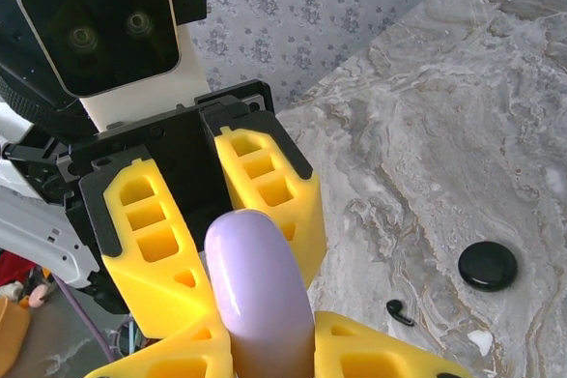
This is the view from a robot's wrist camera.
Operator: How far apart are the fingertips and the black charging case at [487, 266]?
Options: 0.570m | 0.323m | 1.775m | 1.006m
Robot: 0.323m
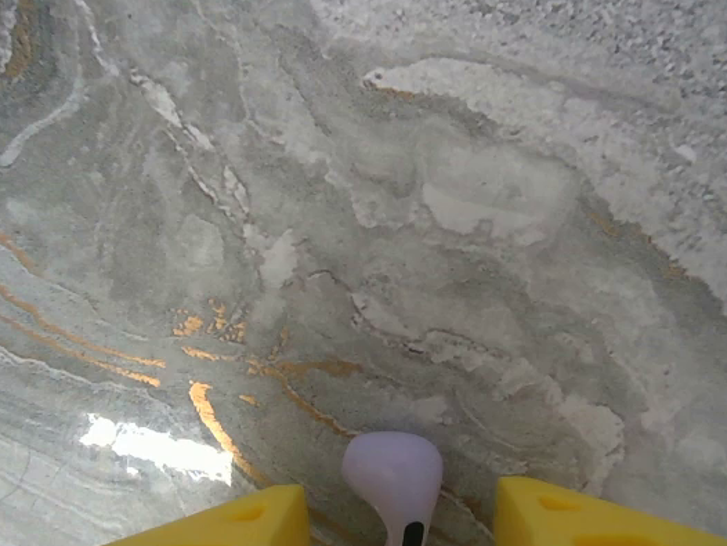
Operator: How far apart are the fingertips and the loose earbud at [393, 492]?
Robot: 0.010m
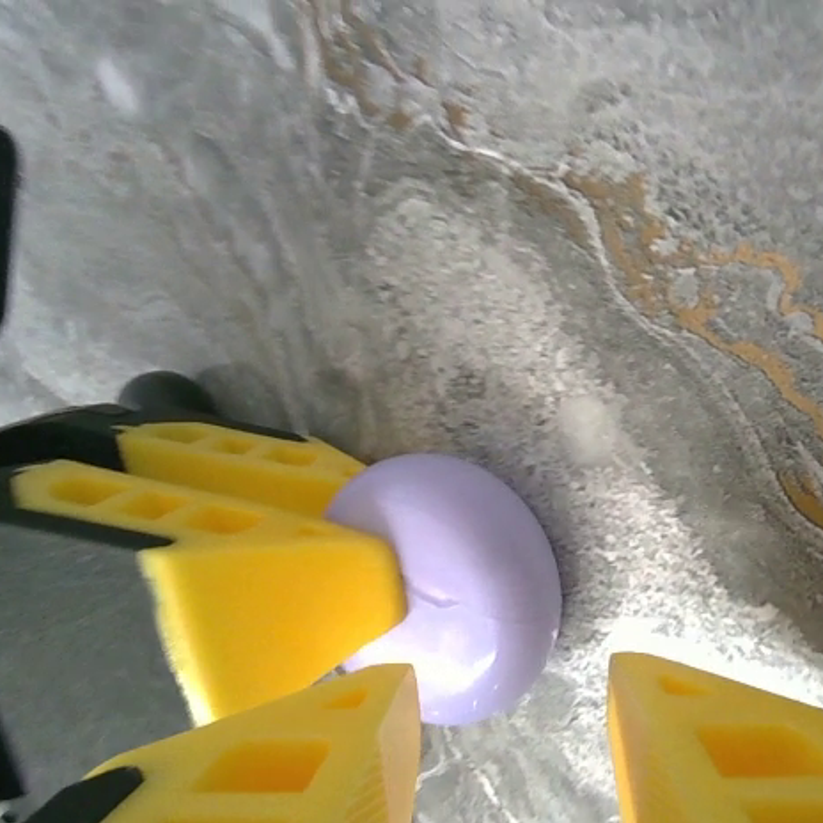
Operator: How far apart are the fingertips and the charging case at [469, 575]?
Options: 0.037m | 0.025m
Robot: 0.025m
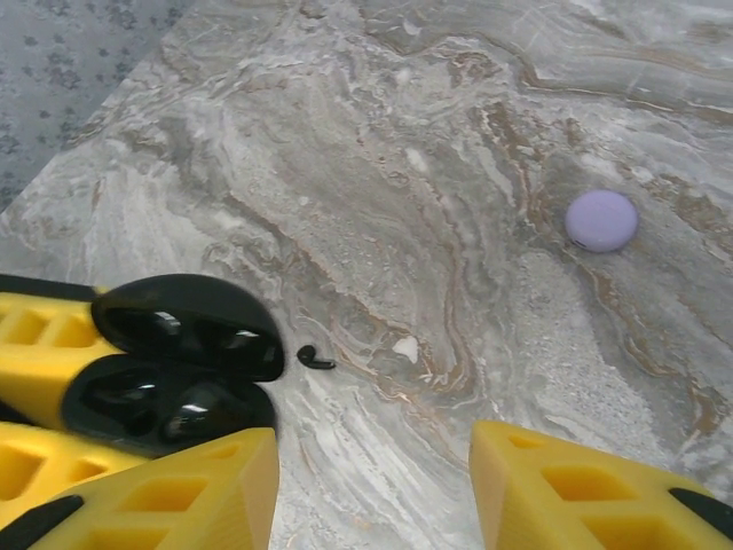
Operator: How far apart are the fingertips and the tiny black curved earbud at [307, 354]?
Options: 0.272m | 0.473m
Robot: 0.272m
